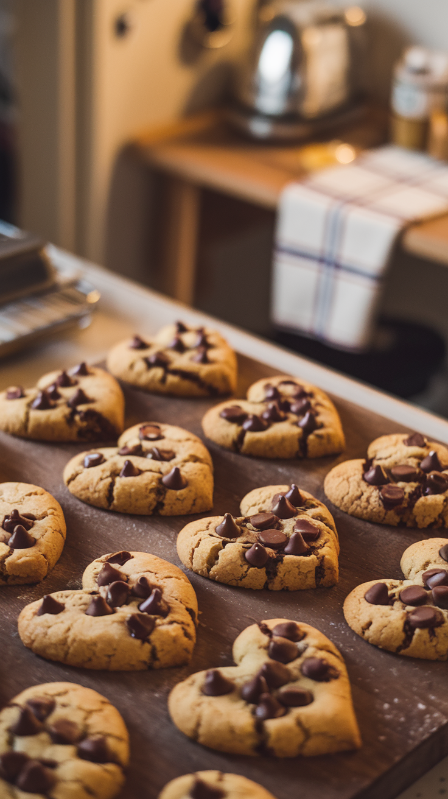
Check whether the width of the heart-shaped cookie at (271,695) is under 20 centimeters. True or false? True.
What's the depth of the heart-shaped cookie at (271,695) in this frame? Around 21.0 inches.
